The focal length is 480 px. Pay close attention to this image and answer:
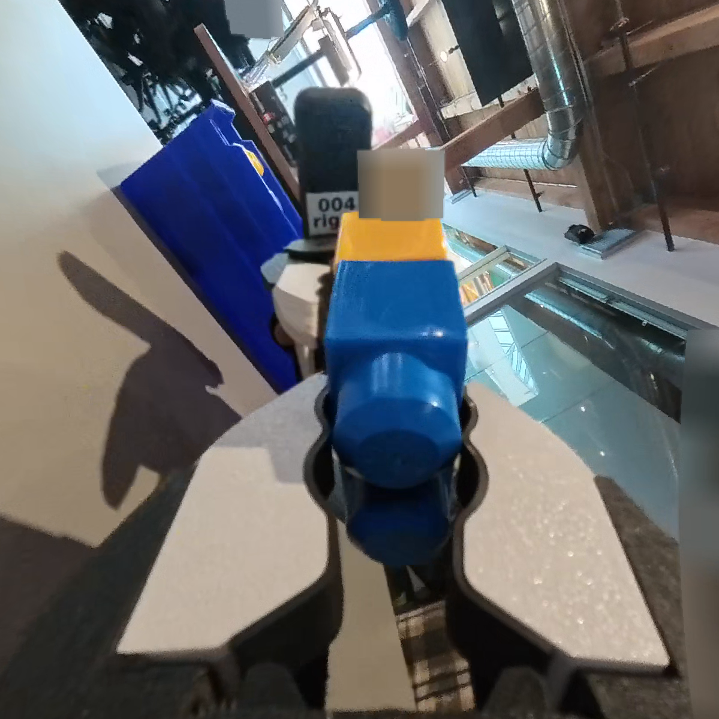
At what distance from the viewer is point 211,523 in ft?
0.261

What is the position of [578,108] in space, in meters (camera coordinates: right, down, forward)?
(1.620, -1.756, 3.640)

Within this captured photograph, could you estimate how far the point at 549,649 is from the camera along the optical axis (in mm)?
57

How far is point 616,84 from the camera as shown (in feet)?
12.434

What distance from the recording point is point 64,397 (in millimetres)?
215

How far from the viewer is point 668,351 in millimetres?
2865

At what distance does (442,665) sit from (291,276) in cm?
36.2

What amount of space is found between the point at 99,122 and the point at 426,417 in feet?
1.675

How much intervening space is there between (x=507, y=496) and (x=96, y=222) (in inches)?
13.96

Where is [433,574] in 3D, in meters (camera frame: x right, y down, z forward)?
(0.075, 0.216, 0.446)

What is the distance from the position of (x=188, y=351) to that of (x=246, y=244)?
0.135 meters

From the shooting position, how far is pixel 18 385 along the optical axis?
19.7 cm

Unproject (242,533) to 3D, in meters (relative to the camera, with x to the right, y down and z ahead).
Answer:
(-0.019, 0.029, 0.077)

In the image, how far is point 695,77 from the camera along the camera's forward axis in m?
3.292

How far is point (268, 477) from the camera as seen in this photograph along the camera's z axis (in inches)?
3.54

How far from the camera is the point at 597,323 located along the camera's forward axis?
3519mm
